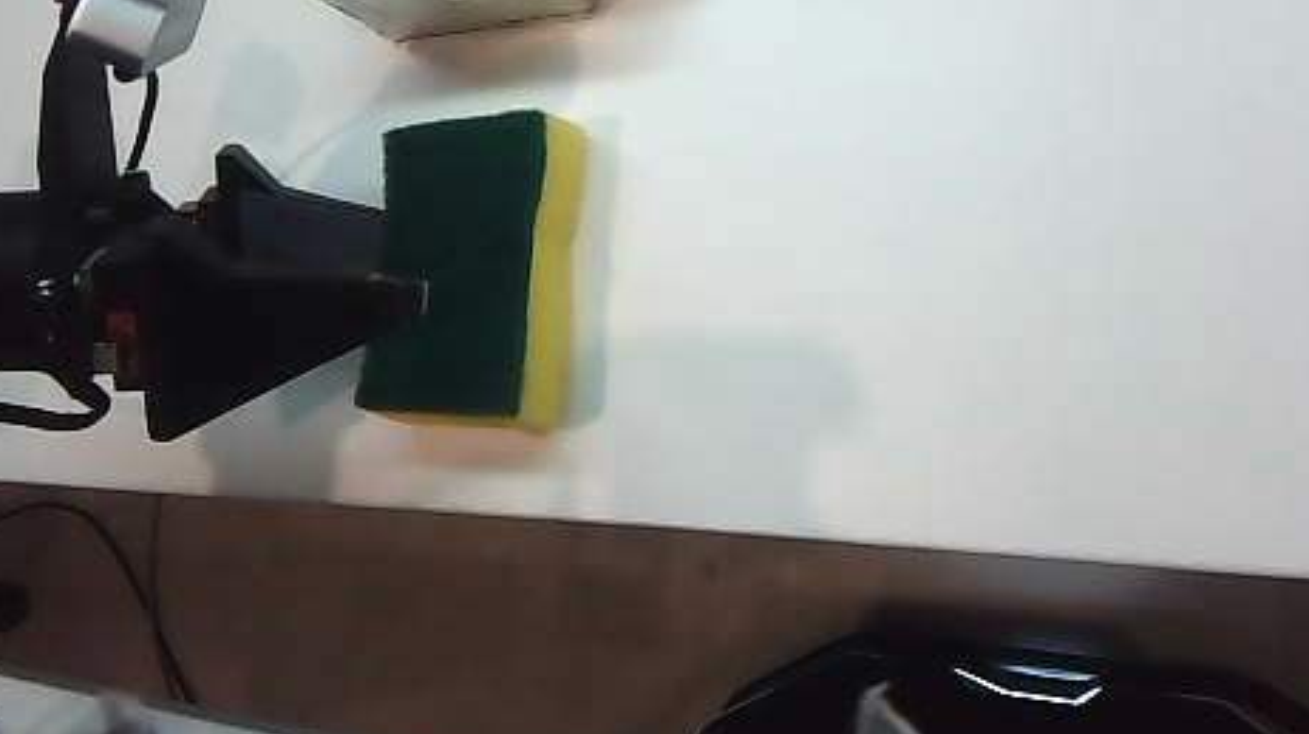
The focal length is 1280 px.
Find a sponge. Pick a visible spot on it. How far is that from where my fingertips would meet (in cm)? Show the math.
Where the fingertips would meet: pixel (510, 721), depth ≈ 9.6 cm
Sponge: pixel (474, 267), depth ≈ 42.8 cm
Ahead = object depth - fingertip depth = 42.8 - 9.6 = 33.2 cm
Right of the fingertips ≈ -4.3 cm
Down from the fingertips ≈ -2.1 cm
Total distance = √(ahead² + right² + down²) = √(33.2² + (-4.3)² + (-2.1)²) = 33.5 cm
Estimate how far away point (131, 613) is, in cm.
166.8
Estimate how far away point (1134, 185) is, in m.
0.350
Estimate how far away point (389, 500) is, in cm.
46.6
